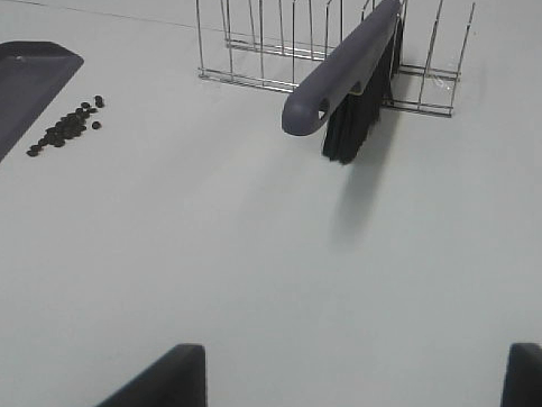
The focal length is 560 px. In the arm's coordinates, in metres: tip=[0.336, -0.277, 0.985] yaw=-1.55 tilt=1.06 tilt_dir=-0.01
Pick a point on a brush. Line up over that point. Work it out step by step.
Brush: pixel (345, 81)
Spot straight below the gripper: below the image
Error right in the image: about 0.008 m
Error up in the image: about 0.330 m
Image right, in the arm's axes = (cos(yaw), sin(yaw)) = (cos(-1.55), sin(-1.55)) = (0.021, -1.000)
Image up, in the arm's axes = (-sin(yaw), cos(yaw)) = (1.000, 0.021)
Move = error right * image right + error up * image up = 0.008 * (0.021, -1.000) + 0.330 * (1.000, 0.021) = (0.330, -0.001) m
Goal = tip + move = (0.336, -0.277) + (0.330, -0.001) = (0.666, -0.278) m
Length of the move = sqrt(0.330^2 + (-0.001)^2) = 0.330 m
Already lined up (within 0.02 m)? 0.330 >= 0.02, so no
